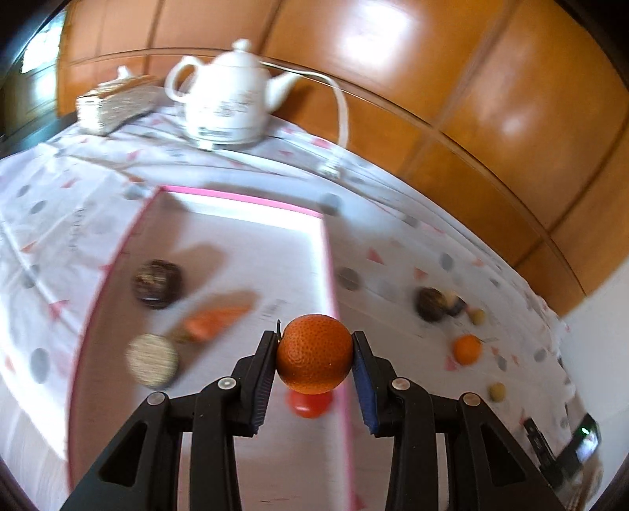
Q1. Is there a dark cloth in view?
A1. no

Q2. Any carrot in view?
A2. yes

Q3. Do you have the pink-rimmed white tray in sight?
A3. yes

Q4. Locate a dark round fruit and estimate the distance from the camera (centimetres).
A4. (157, 283), 15 cm

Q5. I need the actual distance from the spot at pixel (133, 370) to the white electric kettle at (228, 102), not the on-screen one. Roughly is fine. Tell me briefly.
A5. Straight line: 35 cm.

